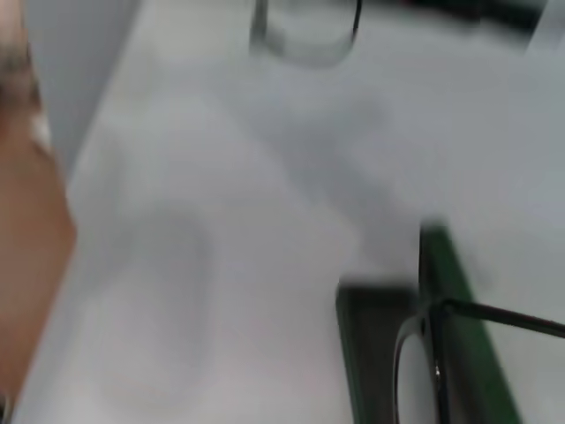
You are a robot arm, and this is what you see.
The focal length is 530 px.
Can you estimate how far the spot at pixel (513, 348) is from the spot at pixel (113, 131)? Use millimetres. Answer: The distance is about 399 millimetres.
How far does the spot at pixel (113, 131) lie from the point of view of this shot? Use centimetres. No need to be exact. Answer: 52 centimetres.
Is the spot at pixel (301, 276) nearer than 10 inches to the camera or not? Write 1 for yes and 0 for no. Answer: 0
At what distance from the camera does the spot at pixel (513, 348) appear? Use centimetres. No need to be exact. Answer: Estimated at 41 centimetres.
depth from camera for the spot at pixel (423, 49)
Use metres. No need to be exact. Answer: I'd estimate 0.64 metres.
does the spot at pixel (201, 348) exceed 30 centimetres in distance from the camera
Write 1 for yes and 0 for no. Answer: 1
